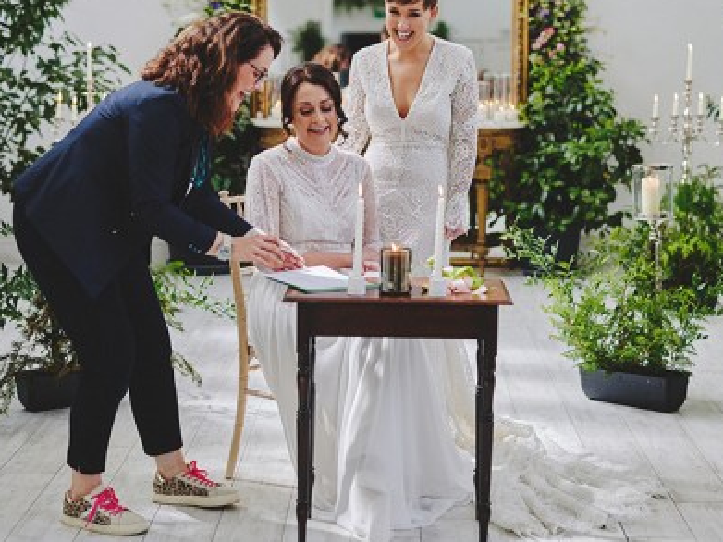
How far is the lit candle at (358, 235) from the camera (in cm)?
349.4
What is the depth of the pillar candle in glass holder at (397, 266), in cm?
345.9
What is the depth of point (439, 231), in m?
3.496
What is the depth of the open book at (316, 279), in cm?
360.4
